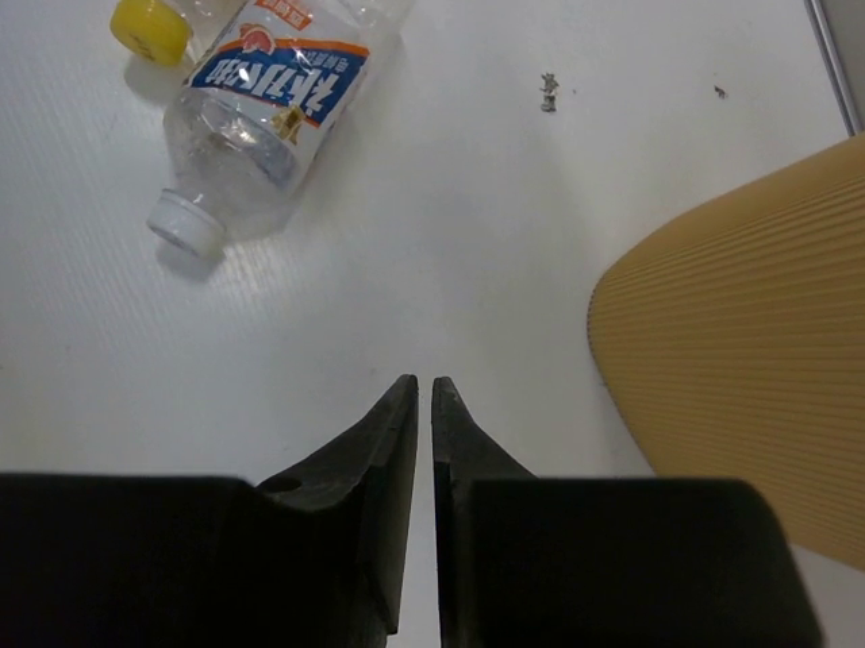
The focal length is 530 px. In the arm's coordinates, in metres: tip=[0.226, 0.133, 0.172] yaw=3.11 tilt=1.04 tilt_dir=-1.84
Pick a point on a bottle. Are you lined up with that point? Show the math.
Bottle: at (250, 118)
Going straight down, the gripper lands at: (328, 386)
Gap right in the picture: about -0.050 m
Gap up in the picture: about 0.116 m
Picture right, in the arm's axes = (cos(yaw), sin(yaw)) = (cos(3.11), sin(3.11)) = (-1.000, 0.032)
Picture up, in the arm's axes = (-sin(yaw), cos(yaw)) = (-0.032, -1.000)
Move = gap right * picture right + gap up * picture up = -0.050 * (-1.000, 0.032) + 0.116 * (-0.032, -1.000) = (0.046, -0.118) m
New position = tip + move = (0.226, 0.133) + (0.046, -0.118) = (0.272, 0.015) m
Distance to move = sqrt(0.046^2 + (-0.118)^2) = 0.127 m
Lined up (within 0.02 m)? 0.127 >= 0.02, so no
